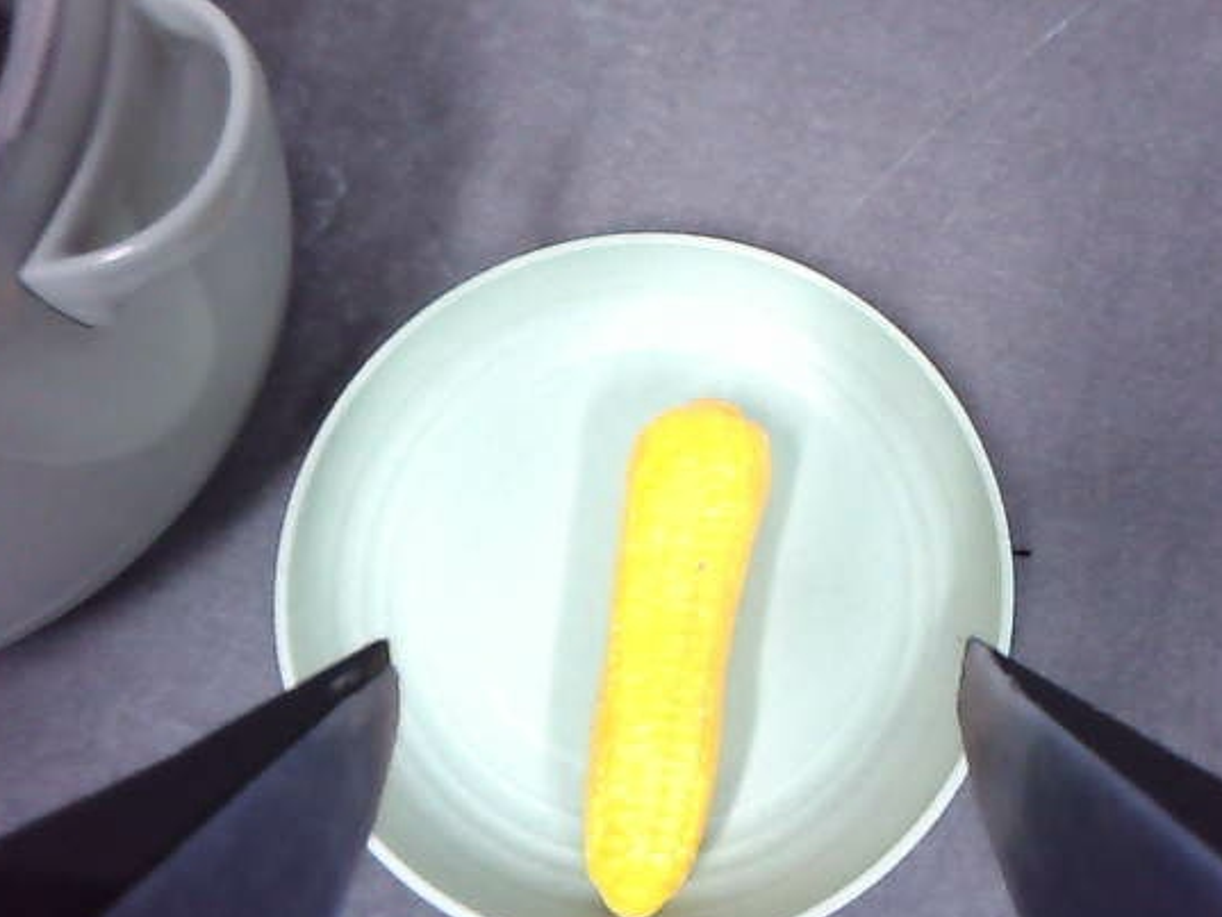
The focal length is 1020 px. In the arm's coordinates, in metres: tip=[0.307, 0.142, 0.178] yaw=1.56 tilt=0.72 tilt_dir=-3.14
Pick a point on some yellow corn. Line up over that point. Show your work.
Yellow corn: at (676, 642)
Where the gripper would land: (681, 747)
Error right in the image ≈ 0.000 m
Error up in the image ≈ 0.025 m
Image right, in the arm's axes = (cos(yaw), sin(yaw)) = (cos(1.56), sin(1.56)) = (0.011, 1.000)
Image up, in the arm's axes = (-sin(yaw), cos(yaw)) = (-1.000, 0.011)
Move = error right × image right + error up × image up = 0.000 × (0.011, 1.000) + 0.025 × (-1.000, 0.011) = (-0.025, 0.000) m
New position = tip + move = (0.307, 0.142) + (-0.025, 0.000) = (0.282, 0.142) m
Distance to move = √((-0.025)² + 0.000²) = 0.025 m
Lined up before the move (within 0.02 m)? 0.025 ≥ 0.02, so no
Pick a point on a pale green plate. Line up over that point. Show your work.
Pale green plate: at (435, 472)
Where the gripper would land: (681, 747)
Error right in the image ≈ -0.074 m
Error up in the image ≈ 0.082 m
Image right, in the arm's axes = (cos(yaw), sin(yaw)) = (cos(1.56), sin(1.56)) = (0.011, 1.000)
Image up, in the arm's axes = (-sin(yaw), cos(yaw)) = (-1.000, 0.011)
Move = error right × image right + error up × image up = -0.074 × (0.011, 1.000) + 0.082 × (-1.000, 0.011) = (-0.083, -0.073) m
New position = tip + move = (0.307, 0.142) + (-0.083, -0.073) = (0.224, 0.069) m
Distance to move = √((-0.083)² + (-0.073)²) = 0.111 m
Lined up before the move (within 0.02 m)? 0.111 ≥ 0.02, so no
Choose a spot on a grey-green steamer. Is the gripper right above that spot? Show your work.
Grey-green steamer: at (94, 312)
Where the gripper would land: (681, 747)
Error right in the image ≈ -0.124 m
Error up in the image ≈ 0.083 m
Image right, in the arm's axes = (cos(yaw), sin(yaw)) = (cos(1.56), sin(1.56)) = (0.011, 1.000)
Image up, in the arm's axes = (-sin(yaw), cos(yaw)) = (-1.000, 0.011)
Move = error right × image right + error up × image up = -0.124 × (0.011, 1.000) + 0.083 × (-1.000, 0.011) = (-0.084, -0.123) m
New position = tip + move = (0.307, 0.142) + (-0.084, -0.123) = (0.223, 0.019) m
Distance to move = √((-0.084)² + (-0.123)²) = 0.149 m
Lined up (within 0.02 m)? 0.149 ≥ 0.02, so no
